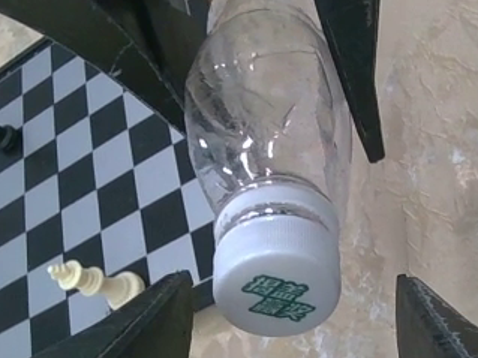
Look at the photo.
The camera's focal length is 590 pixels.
**Where would you grab the chessboard near (96, 190), its right or left side, to pull it out toward the nearest side edge of the image?
(1) right
(2) left**
2

**To tow the chessboard near (96, 190) toward the nearer side edge of the picture, do you pull it left?
(1) yes
(2) no**
1

